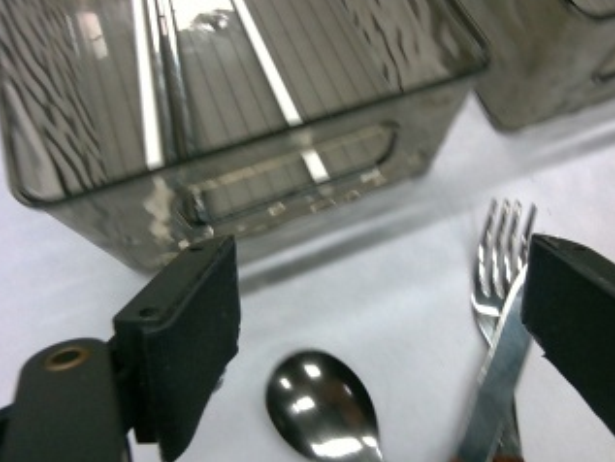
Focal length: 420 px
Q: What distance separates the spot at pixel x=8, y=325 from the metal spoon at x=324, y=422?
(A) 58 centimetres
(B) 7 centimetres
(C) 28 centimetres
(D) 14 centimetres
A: D
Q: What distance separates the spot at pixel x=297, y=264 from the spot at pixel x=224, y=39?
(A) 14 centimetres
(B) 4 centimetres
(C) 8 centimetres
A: A
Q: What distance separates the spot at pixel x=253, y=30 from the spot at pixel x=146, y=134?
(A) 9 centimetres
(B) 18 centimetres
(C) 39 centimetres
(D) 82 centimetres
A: A
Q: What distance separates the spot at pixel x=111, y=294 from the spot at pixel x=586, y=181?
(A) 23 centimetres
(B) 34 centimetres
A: A
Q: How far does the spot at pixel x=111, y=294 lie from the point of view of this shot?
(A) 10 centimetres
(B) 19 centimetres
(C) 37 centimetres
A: B
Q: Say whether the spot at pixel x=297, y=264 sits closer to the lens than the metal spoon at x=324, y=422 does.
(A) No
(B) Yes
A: A
